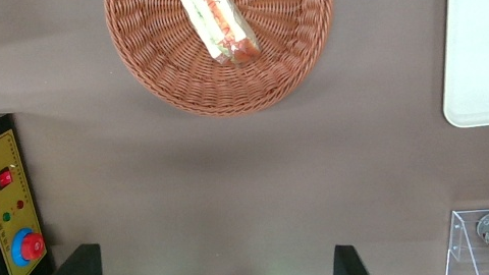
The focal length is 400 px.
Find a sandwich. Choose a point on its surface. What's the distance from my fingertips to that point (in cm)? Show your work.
Where the fingertips would meet: pixel (221, 251), depth ≈ 16.3 cm
Sandwich: pixel (215, 10), depth ≈ 46.4 cm
Forward = object depth - fingertip depth = 46.4 - 16.3 = 30.1 cm
Right of the fingertips ≈ -2.9 cm
Down from the fingertips ≈ -18.6 cm
Total distance = sqrt(forward^2 + right^2 + down^2) = sqrt(30.1^2 + (-2.9)^2 + (-18.6)^2) = 35.5 cm
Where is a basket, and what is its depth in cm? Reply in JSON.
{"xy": [146, 58], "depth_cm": 55.0}
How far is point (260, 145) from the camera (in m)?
0.62
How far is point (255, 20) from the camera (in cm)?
54.8
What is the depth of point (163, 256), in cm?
69.9
